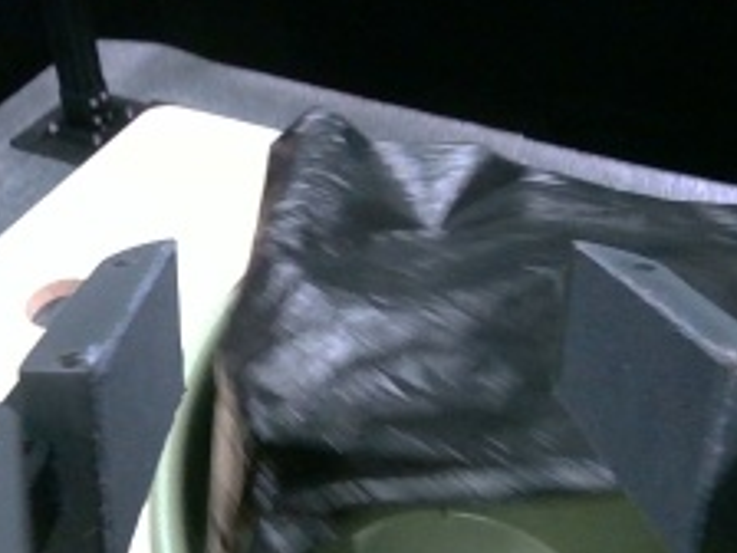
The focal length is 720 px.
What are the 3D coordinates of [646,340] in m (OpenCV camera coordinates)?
(0.032, 0.007, 0.086)

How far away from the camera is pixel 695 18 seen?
3.705 ft

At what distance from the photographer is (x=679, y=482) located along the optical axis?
0.080 m

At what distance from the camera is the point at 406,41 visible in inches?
53.96

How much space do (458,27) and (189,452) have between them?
4.103 feet

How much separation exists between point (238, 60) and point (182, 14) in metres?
0.165

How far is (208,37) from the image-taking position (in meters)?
1.582

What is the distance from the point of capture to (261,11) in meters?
1.470

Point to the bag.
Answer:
[419, 278]

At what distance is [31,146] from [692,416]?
1868mm

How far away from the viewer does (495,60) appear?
1314mm

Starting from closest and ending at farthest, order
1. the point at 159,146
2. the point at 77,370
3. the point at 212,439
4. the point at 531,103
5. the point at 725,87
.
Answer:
1. the point at 77,370
2. the point at 212,439
3. the point at 159,146
4. the point at 725,87
5. the point at 531,103

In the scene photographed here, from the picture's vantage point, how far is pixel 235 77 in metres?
1.860

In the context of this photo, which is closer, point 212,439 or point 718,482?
point 718,482

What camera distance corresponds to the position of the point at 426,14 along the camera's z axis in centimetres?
132.0

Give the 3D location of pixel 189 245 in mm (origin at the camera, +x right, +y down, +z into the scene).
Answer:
(-133, -23, 521)

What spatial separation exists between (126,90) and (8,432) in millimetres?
1910

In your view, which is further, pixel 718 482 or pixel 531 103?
pixel 531 103
